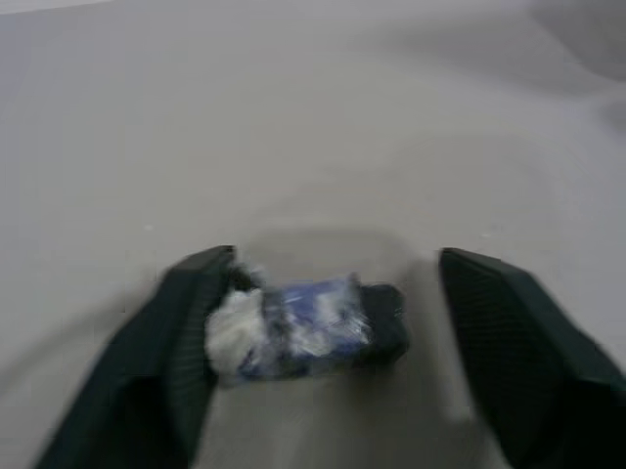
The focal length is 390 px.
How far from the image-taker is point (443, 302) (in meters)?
0.103

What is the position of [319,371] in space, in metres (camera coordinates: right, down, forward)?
(0.002, 0.031, 0.089)

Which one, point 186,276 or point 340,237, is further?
point 340,237

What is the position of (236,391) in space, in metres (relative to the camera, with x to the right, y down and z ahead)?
(-0.018, 0.037, 0.091)

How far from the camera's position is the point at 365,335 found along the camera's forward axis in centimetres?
8.4

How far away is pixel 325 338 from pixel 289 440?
26 mm

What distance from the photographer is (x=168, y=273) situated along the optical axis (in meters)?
0.077

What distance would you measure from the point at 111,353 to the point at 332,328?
1.67 inches

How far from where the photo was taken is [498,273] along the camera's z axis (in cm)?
7.7

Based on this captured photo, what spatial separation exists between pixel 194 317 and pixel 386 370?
4.9 cm

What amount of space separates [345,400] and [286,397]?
0.046 feet

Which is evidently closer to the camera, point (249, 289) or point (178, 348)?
point (178, 348)

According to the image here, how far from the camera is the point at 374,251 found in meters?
0.115

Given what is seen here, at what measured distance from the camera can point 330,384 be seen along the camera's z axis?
92 mm

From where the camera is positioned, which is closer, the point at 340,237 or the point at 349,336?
the point at 349,336

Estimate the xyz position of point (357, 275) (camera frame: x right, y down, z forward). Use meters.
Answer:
(0.013, 0.011, 0.110)

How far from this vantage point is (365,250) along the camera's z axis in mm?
115

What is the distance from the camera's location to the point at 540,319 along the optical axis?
6.5 centimetres

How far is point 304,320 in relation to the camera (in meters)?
0.083
